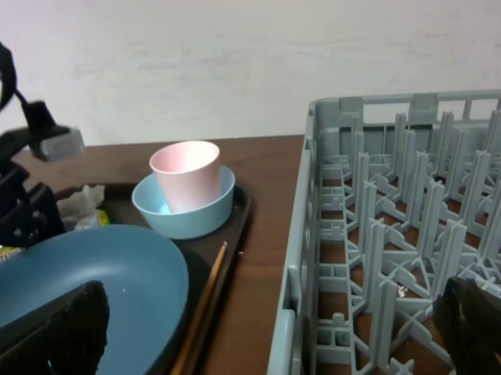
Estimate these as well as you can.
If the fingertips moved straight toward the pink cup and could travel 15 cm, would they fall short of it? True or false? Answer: True.
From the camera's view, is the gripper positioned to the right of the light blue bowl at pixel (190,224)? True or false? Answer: True.
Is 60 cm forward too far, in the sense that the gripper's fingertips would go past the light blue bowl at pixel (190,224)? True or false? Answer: True.
